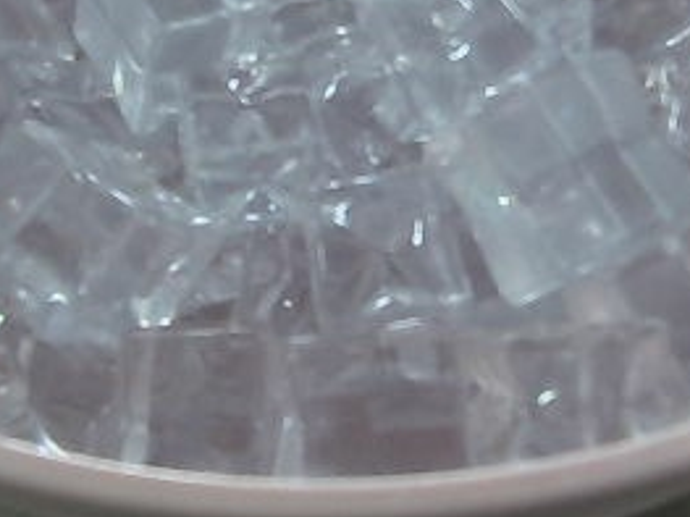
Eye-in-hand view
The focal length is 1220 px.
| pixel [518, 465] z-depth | 4.1 inches. |
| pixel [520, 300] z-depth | 5.8 inches. |
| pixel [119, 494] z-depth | 4.1 inches. |
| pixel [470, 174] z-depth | 6.1 inches. |
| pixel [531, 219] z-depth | 5.9 inches. |
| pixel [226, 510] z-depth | 4.1 inches. |
